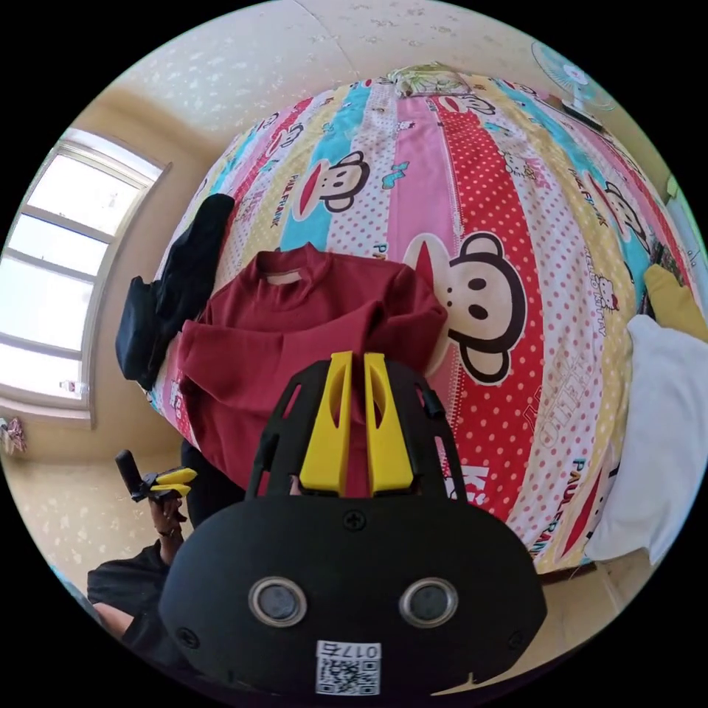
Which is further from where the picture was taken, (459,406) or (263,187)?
(263,187)

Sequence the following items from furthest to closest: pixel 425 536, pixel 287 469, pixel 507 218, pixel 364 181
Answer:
1. pixel 364 181
2. pixel 507 218
3. pixel 287 469
4. pixel 425 536

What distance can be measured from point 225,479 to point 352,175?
757 mm

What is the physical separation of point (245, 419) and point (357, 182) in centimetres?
48.2

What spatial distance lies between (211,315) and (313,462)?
1.503 ft

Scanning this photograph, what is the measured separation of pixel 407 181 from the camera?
0.895ft

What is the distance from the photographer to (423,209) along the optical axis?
0.258m

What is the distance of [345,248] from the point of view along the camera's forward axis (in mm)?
305

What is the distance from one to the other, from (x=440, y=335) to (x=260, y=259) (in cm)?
33.8

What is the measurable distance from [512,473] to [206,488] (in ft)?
2.104

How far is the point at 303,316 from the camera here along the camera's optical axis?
0.985 ft

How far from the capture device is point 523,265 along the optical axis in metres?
0.198

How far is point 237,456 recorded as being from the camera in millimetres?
311

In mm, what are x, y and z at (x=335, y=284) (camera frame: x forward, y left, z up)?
(286, 28, 111)

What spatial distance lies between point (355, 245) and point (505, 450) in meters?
0.351

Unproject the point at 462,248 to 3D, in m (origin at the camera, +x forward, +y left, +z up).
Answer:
(0.232, -0.145, 0.152)

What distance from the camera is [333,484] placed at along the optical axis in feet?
0.190

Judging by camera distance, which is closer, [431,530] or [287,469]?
[431,530]

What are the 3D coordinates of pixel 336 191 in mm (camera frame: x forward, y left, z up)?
(325, 36, 333)

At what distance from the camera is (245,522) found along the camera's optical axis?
0.135 feet

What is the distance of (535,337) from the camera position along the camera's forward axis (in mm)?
189

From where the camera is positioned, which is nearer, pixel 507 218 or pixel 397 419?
pixel 397 419

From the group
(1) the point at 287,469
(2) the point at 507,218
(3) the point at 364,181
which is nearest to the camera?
(1) the point at 287,469
